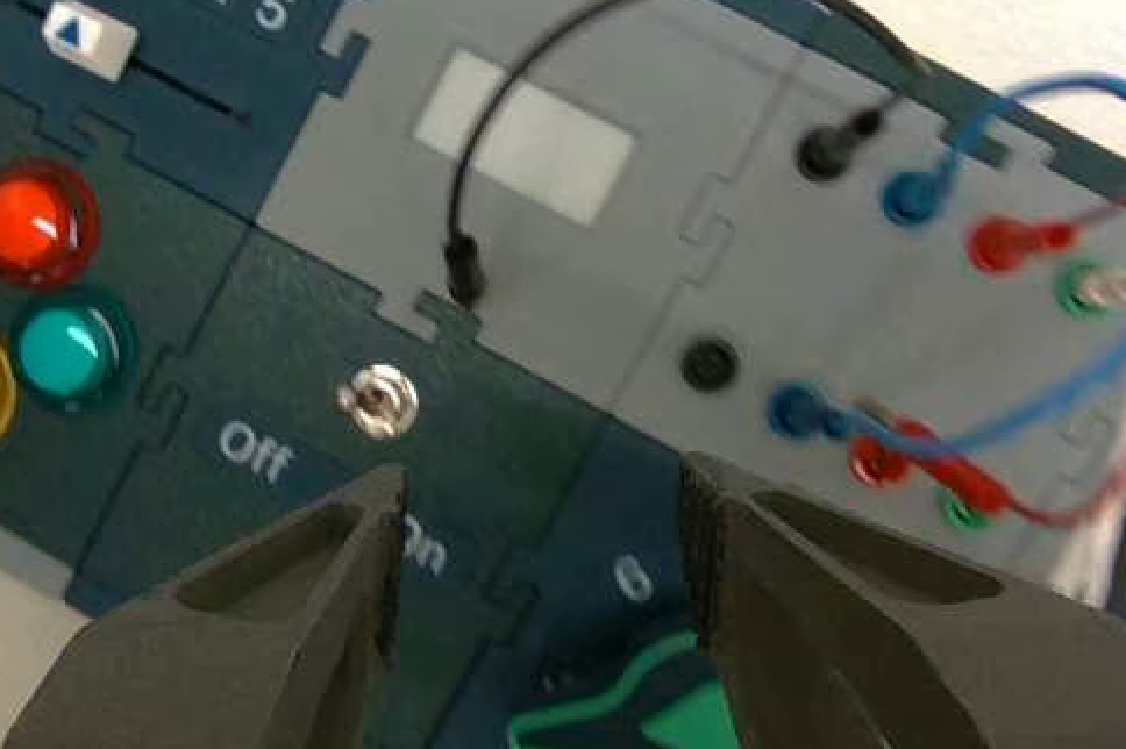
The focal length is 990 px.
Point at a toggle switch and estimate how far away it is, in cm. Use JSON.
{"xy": [375, 403], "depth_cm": 24.4}
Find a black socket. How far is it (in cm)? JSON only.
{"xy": [831, 150], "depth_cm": 23.2}
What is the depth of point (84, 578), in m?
0.25
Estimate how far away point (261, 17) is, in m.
0.25
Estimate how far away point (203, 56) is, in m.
0.25
